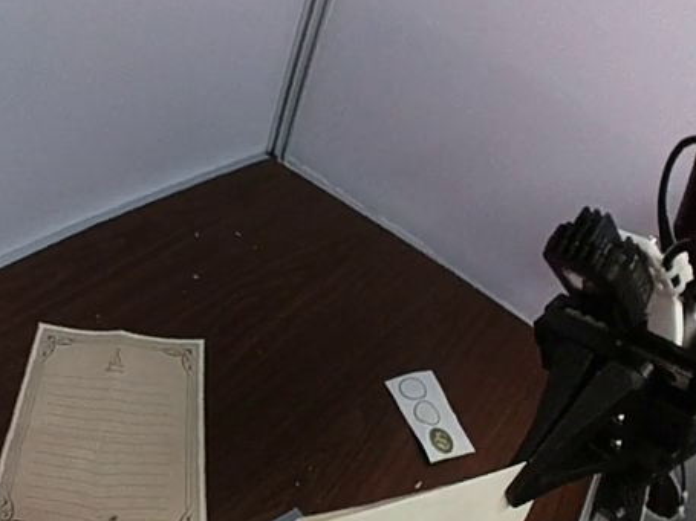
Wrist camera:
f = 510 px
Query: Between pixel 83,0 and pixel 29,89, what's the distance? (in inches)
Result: 4.5 in
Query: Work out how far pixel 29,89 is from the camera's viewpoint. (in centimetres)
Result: 47.8 cm
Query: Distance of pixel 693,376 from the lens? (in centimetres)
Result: 19.8 cm
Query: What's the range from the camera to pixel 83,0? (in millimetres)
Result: 474 mm
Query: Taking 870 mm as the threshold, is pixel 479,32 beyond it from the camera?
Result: no
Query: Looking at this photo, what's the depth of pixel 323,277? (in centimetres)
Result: 69.0 cm
